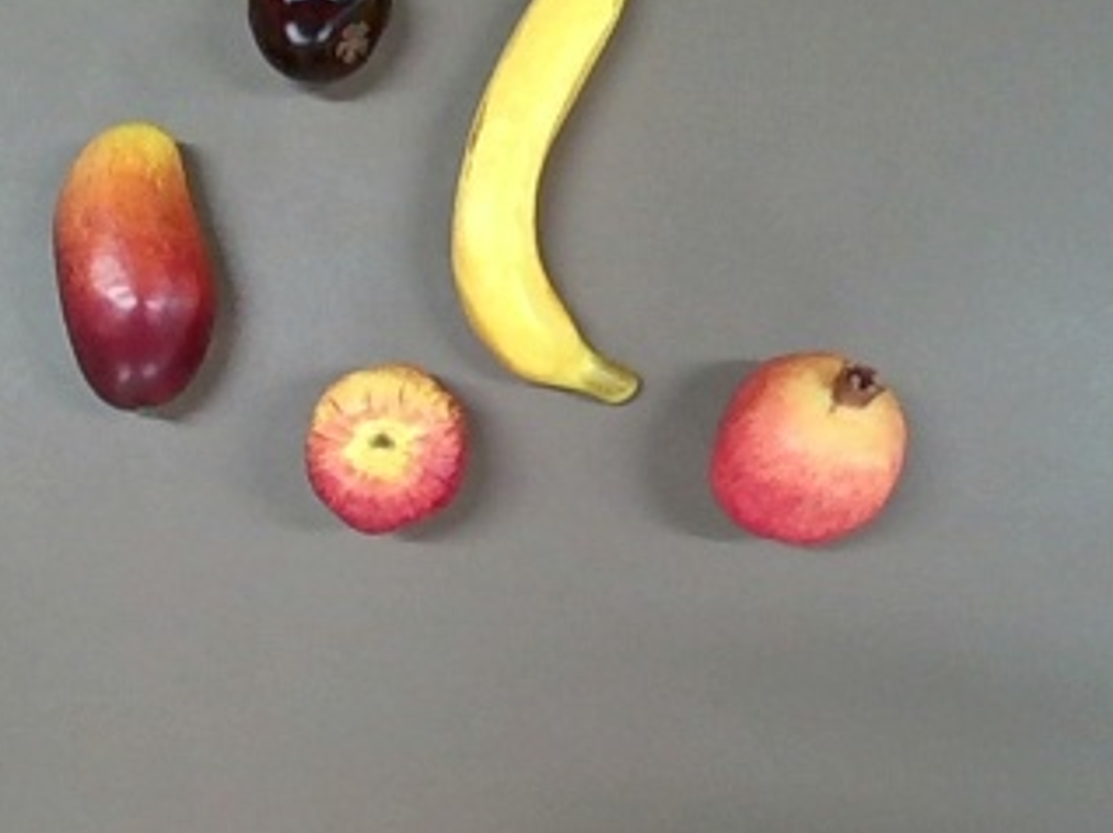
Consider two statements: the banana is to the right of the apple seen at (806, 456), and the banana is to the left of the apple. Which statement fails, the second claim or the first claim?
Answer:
the first claim
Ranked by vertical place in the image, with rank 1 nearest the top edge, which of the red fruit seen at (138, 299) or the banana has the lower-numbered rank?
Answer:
the banana
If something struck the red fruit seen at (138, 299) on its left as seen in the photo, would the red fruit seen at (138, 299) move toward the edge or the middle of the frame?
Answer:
the middle
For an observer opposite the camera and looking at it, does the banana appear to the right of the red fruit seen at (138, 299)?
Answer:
no
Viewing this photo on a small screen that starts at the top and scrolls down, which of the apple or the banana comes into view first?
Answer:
the banana
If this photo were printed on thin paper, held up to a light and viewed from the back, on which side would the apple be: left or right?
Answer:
left
